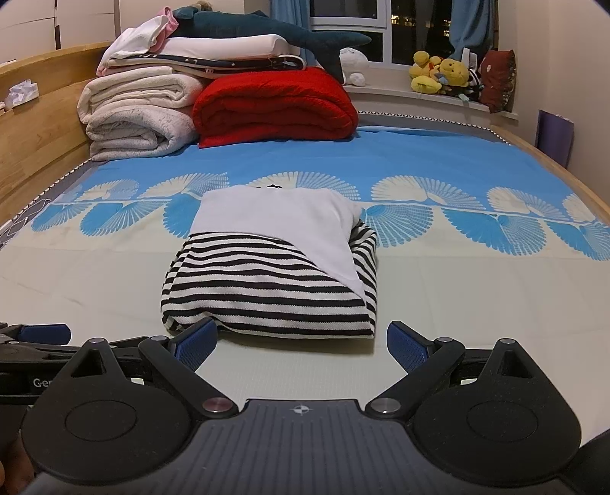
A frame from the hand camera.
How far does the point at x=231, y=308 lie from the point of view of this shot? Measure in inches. Roughly 11.3 in from the viewpoint.
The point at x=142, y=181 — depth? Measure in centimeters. The camera is 73.0 cm from the point at x=142, y=181.
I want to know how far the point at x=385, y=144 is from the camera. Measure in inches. Estimated at 34.0 in.
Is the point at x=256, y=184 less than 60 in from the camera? Yes
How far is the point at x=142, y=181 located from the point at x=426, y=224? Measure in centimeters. roughly 76.2 cm
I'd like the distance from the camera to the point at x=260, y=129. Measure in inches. About 35.0 in.
